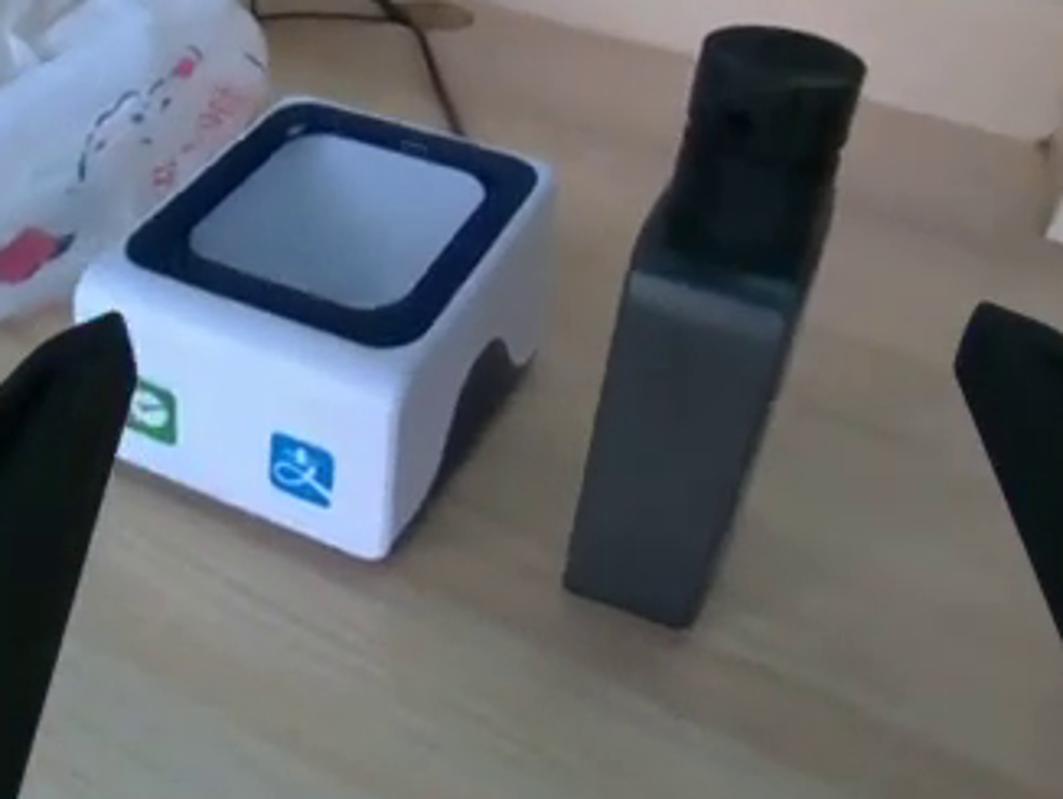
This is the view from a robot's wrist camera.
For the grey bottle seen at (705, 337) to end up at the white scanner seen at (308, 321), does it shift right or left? Left.
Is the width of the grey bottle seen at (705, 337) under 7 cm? Yes.
